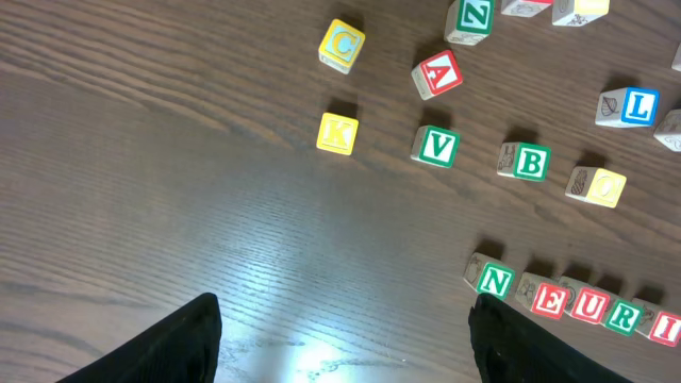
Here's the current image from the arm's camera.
**Question:** Suppose the small wooden cube at (597, 184) stays put and the yellow cube at (338, 127) is blown away from it. Would the yellow cube at (338, 127) drift to the right in the photo?
**Answer:** no

**Question:** To centre the small wooden cube at (597, 184) in a zoomed-in view, which direction should the view window pan, right or left?
**Answer:** right

